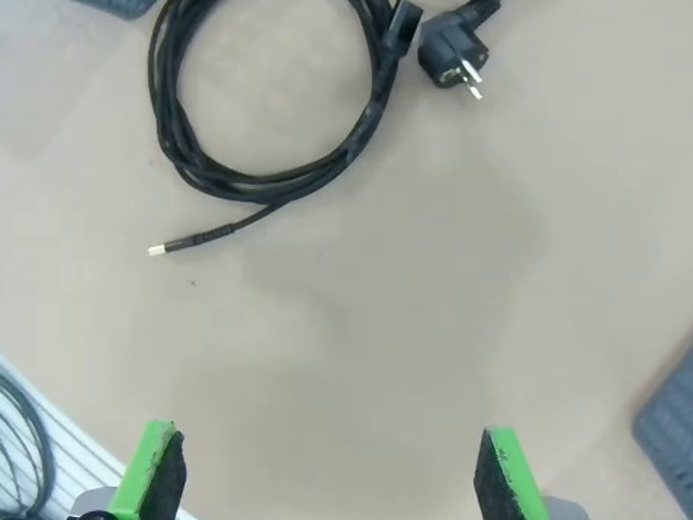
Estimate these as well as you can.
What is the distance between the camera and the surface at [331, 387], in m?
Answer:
Its depth is about 0.341 m.
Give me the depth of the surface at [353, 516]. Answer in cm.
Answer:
35.6 cm, roughly.
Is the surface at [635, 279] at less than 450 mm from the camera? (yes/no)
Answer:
yes
